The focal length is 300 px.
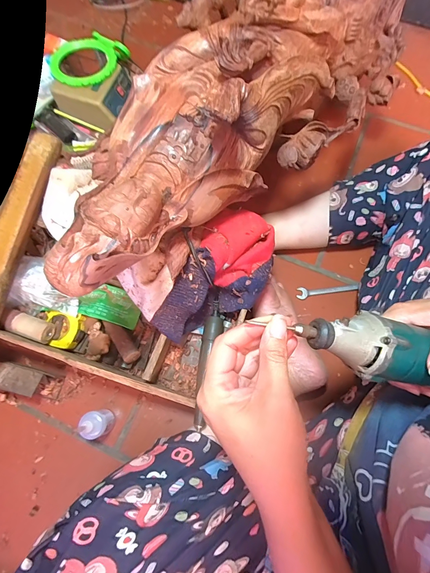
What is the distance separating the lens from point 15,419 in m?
0.453

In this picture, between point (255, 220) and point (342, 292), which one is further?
point (342, 292)

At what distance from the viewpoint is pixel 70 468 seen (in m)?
0.436

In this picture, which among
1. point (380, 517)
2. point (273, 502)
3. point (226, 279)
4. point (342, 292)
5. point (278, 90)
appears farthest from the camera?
point (342, 292)

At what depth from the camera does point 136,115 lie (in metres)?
0.295

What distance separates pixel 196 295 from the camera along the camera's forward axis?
0.379 metres

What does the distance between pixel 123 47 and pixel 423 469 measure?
2.606 feet

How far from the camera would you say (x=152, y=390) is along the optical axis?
0.386 m

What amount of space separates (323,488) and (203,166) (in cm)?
34.7

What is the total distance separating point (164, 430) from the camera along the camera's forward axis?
0.450 m

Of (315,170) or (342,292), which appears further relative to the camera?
(315,170)

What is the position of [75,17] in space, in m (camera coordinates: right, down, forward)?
(-0.331, -0.639, 0.704)

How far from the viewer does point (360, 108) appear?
0.428 metres

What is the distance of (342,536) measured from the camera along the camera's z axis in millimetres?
284

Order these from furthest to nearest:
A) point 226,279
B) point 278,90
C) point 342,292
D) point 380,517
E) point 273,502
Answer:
1. point 342,292
2. point 226,279
3. point 278,90
4. point 380,517
5. point 273,502

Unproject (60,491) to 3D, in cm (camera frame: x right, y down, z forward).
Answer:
(-22.2, 29.4, 42.5)

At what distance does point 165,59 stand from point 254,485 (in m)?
0.382

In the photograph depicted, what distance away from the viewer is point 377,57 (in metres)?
0.513

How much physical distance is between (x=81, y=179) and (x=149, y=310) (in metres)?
0.218

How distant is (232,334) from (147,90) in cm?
25.7

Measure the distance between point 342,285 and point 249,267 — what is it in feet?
0.788

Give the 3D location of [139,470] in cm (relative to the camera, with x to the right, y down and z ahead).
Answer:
(-8.5, 20.9, 33.5)

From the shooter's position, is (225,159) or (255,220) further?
(255,220)
